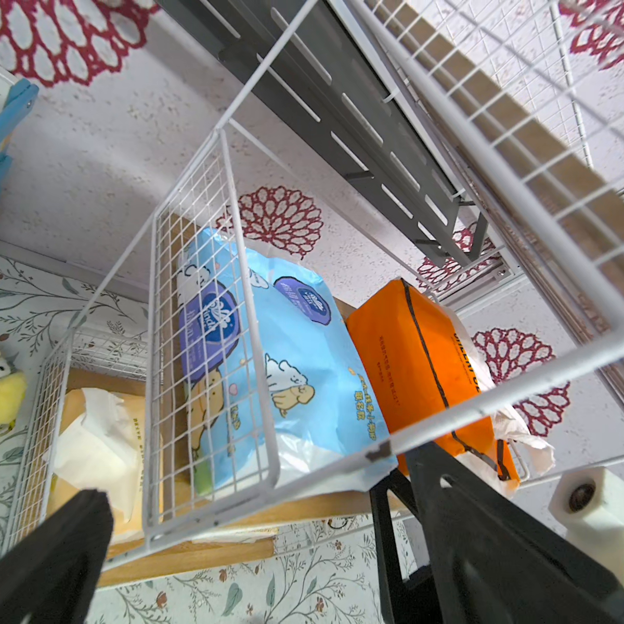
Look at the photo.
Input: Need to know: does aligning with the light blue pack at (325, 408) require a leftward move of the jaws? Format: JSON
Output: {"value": false}
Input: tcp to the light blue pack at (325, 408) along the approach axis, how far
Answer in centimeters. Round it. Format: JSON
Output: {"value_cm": 7}
